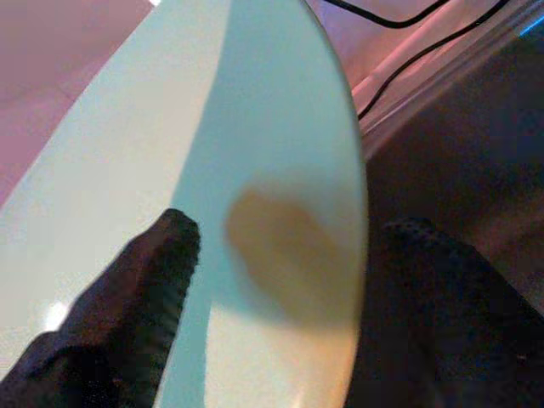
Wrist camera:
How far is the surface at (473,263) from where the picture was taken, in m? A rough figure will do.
0.07 meters
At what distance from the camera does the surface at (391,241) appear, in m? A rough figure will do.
0.09 meters
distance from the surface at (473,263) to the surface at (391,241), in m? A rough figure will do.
0.02 meters
